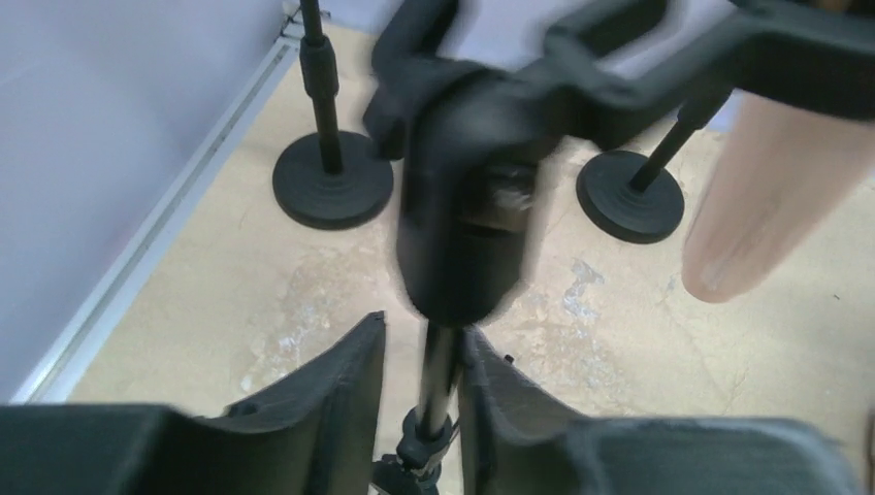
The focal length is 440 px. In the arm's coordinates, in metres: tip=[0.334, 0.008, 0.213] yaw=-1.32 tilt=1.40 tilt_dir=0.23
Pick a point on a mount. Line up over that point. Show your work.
Mount: pixel (464, 205)
Where the gripper would land: (420, 324)
Gap right in the picture ≈ 0.003 m
Gap up in the picture ≈ -0.004 m
Picture right, in the arm's axes = (cos(yaw), sin(yaw)) = (cos(-1.32), sin(-1.32)) = (0.248, -0.969)
Picture up, in the arm's axes = (-sin(yaw), cos(yaw)) = (0.969, 0.248)
Move = gap right × picture right + gap up × picture up = 0.003 × (0.248, -0.969) + (-0.004) × (0.969, 0.248) = (-0.003, -0.004) m
Goal = tip + move = (0.334, 0.008) + (-0.003, -0.004) = (0.331, 0.004) m
Distance to move = √((-0.003)² + (-0.004)²) = 0.005 m
Lined up already (within 0.02 m)? 0.005 < 0.02, so yes
